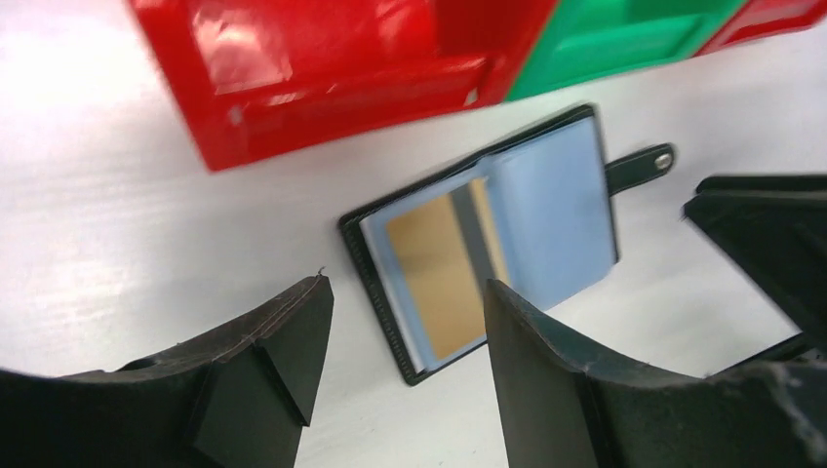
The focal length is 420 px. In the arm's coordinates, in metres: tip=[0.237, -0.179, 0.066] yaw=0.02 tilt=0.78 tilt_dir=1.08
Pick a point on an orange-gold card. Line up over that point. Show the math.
Orange-gold card: at (439, 273)
Going straight down, the gripper lands at: (361, 251)
Gap right in the picture ≈ 0.041 m
Gap up in the picture ≈ -0.016 m
Picture right, in the arm's axes = (cos(yaw), sin(yaw)) = (cos(0.02), sin(0.02)) = (1.000, 0.020)
Picture up, in the arm's axes = (-sin(yaw), cos(yaw)) = (-0.020, 1.000)
Move = gap right × picture right + gap up × picture up = 0.041 × (1.000, 0.020) + (-0.016) × (-0.020, 1.000) = (0.041, -0.015) m
Goal = tip + move = (0.237, -0.179) + (0.041, -0.015) = (0.278, -0.194) m
Length of the move = √(0.041² + (-0.015)²) = 0.044 m
Lined up before moving (within 0.02 m)? 0.044 ≥ 0.02, so no
